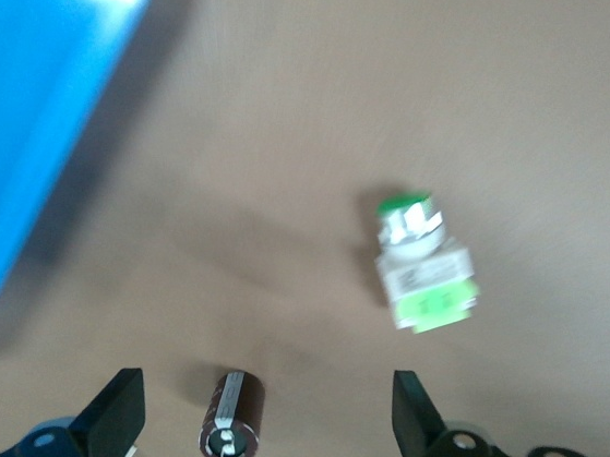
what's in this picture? a tan surface seen from a gripper camera, with a dark brown cylinder, a small white and green item, and part of something blue in the corner.
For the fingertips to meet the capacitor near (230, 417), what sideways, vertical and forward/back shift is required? left by 2.1 cm, down by 3.1 cm, forward by 4.0 cm
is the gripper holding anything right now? no, nothing between the fingers
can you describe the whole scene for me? two black gripper fingers reach in from the bottom corners over a plain tan surface, with a dark brown cylinder with a pale stripe lying between them. farther up on the right is a small white and silvery item with green at both ends. a shiny blue object fills the top left corner and there are soft shadows on the surface.
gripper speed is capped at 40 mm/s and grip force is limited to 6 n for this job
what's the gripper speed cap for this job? the gripper speed is capped at 40 mm/s.
